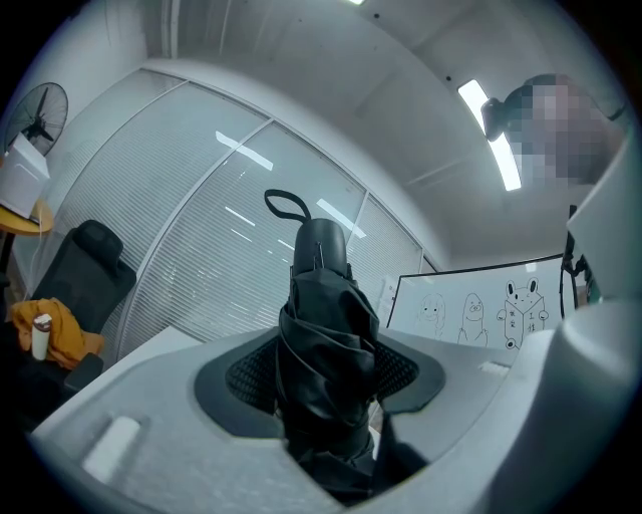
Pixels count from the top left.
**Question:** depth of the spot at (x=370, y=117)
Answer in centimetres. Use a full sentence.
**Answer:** The spot at (x=370, y=117) has a depth from the camera of 158.6 cm.

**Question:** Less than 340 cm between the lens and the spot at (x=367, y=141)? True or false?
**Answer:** True

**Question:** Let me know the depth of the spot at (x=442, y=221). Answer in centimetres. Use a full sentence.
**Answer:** The spot at (x=442, y=221) is at a depth of 231.8 cm.

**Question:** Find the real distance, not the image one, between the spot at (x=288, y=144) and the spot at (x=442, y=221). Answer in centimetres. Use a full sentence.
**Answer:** Measured point to point, the spot at (x=288, y=144) and the spot at (x=442, y=221) are 282.6 cm apart.

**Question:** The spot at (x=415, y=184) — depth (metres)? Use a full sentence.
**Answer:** The camera is separated from the spot at (x=415, y=184) by 1.905 m.

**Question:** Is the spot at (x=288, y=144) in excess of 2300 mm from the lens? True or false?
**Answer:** False

